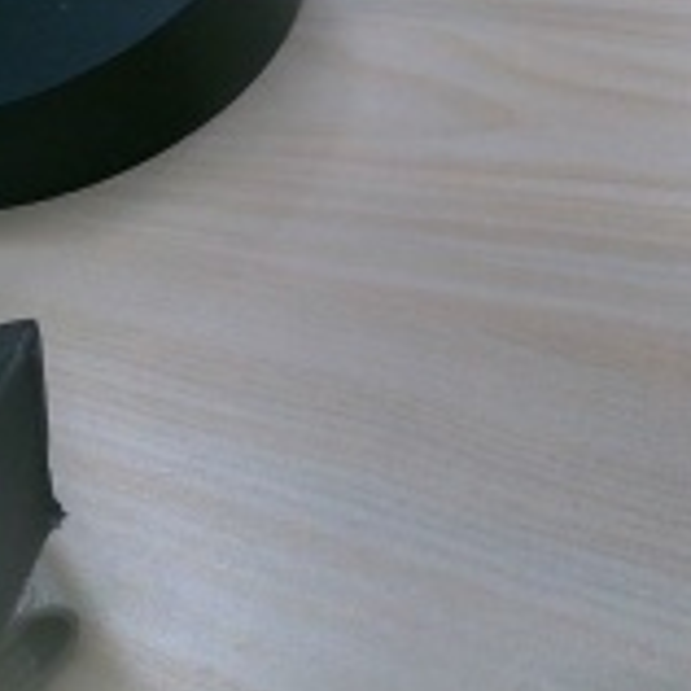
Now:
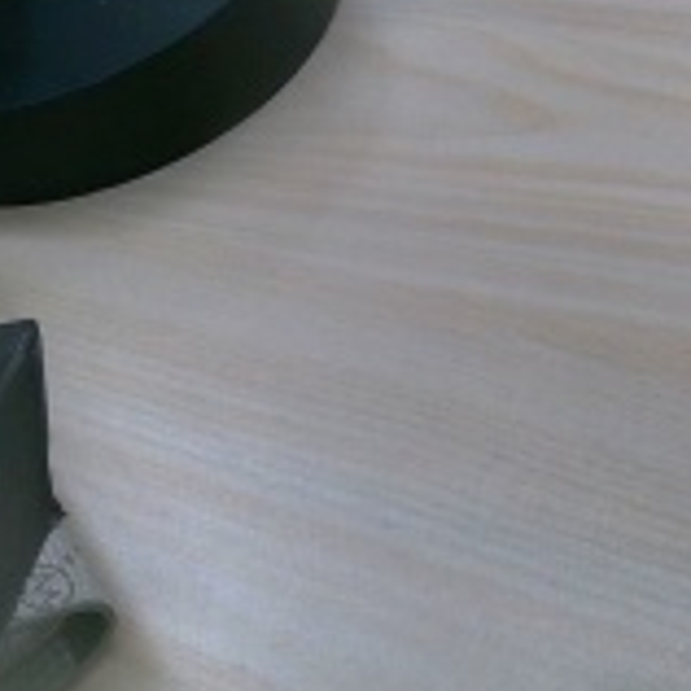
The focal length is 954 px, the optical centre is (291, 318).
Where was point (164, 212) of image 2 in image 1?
[127, 215]
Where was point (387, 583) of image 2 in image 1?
[352, 582]
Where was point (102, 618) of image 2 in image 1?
[66, 624]
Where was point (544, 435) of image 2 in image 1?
[507, 431]
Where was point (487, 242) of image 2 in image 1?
[450, 240]
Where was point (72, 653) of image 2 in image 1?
[35, 660]
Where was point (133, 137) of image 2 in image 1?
[95, 140]
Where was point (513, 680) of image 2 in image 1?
[478, 675]
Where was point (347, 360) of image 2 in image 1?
[311, 360]
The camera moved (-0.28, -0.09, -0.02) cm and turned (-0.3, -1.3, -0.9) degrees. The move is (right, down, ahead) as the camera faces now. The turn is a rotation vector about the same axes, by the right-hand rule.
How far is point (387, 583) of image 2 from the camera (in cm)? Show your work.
Same point in image 1: (352, 582)
Lens distortion: small
Without the rotation = (352, 582) rotated by (0.3, 1.3, 0.9) degrees = (370, 578)
Parallax in x = 370 - 387 = -17 px
Pixels from centre = 370 - 291 = 79 px
Depth = (focal length * move right - pixels from centre * move ahead) / parallax = (954 * (-0.28) - 79 * (-0.02)) / (-17) = (-267.12 - (-1.58)) / (-17) = -265.54 / (-17) = 15.6 cm
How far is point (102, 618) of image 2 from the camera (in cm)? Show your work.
Same point in image 1: (66, 624)
Lens distortion: small
Without the rotation = (66, 624) rotated by (0.3, 1.3, 0.9) degrees = (84, 614)
Parallax in x = 84 - 102 = -18 px
Pixels from centre = 84 - 291 = -207 px
Depth = (focal length * move right - pixels from centre * move ahead) / parallax = (954 * (-0.28) - (-207) * (-0.02)) / (-18) = (-267.12 - 4.14) / (-18) = -271.26 / (-18) = 15.1 cm
